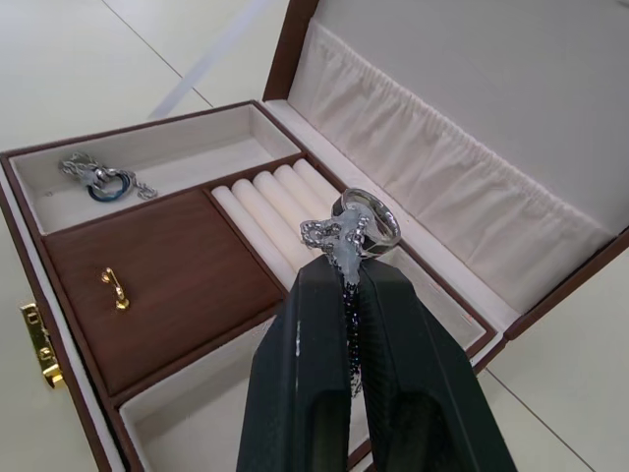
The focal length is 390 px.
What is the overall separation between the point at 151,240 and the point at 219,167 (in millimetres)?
103

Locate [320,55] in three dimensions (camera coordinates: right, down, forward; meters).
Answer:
(0.005, -0.119, 0.254)

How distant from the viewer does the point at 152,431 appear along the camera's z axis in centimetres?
14.9

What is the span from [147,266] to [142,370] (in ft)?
0.150

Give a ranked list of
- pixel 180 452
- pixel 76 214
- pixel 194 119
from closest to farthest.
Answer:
pixel 180 452
pixel 76 214
pixel 194 119

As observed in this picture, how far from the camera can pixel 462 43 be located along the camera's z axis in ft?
0.630

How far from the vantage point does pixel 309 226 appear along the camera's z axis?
10.1cm

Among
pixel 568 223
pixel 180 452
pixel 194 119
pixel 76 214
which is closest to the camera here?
pixel 180 452

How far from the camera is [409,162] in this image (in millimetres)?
228

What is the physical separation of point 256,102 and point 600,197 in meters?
0.210

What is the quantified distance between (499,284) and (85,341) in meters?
0.196

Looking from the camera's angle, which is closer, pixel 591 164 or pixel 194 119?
pixel 591 164

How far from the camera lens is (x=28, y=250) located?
0.161m

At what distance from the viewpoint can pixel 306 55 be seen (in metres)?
0.263

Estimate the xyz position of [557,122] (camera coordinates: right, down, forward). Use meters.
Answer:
(0.111, -0.051, 0.172)

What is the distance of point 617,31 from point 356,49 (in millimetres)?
132

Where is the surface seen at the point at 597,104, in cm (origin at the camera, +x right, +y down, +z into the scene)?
(12.0, -5.5, 16.0)

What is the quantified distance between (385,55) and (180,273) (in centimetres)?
16.8

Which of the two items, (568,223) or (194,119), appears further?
(194,119)

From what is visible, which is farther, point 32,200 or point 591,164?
point 32,200

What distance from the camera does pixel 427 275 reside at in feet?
0.672

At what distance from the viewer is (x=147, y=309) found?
0.502ft

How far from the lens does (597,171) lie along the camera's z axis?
6.55 inches
